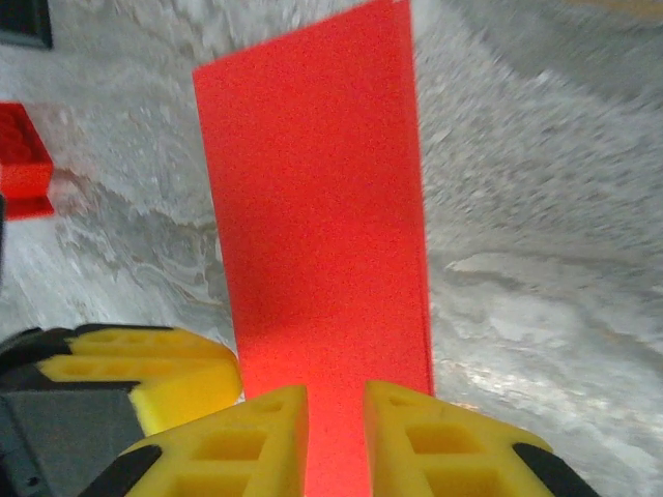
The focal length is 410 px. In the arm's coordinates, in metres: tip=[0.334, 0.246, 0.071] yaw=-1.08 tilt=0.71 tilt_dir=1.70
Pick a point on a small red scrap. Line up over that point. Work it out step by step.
Small red scrap: pixel (23, 171)
Spot straight below the gripper: (436, 328)
Gap right in the picture ≈ -0.309 m
Gap up in the picture ≈ 0.055 m
Picture right, in the arm's axes = (cos(yaw), sin(yaw)) = (cos(-1.08), sin(-1.08)) = (0.471, -0.882)
Picture up, in the arm's axes = (-sin(yaw), cos(yaw)) = (0.882, 0.471)
Move = gap right · picture right + gap up · picture up = -0.309 · (0.471, -0.882) + 0.055 · (0.882, 0.471) = (-0.097, 0.298) m
Target = tip + move = (0.334, 0.246) + (-0.097, 0.298) = (0.237, 0.544) m
Length of the move = √((-0.097)² + 0.298²) = 0.313 m
Lined up before the move (within 0.02 m)? 0.313 ≥ 0.02, so no
